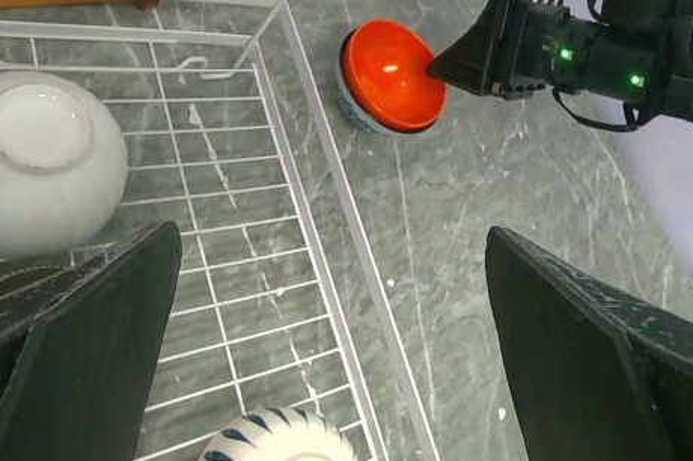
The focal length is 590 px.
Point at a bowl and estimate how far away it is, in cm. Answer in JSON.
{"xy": [21, 155], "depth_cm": 31.0}
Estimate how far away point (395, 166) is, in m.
0.60
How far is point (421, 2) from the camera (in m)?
0.74
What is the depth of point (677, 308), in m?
0.76
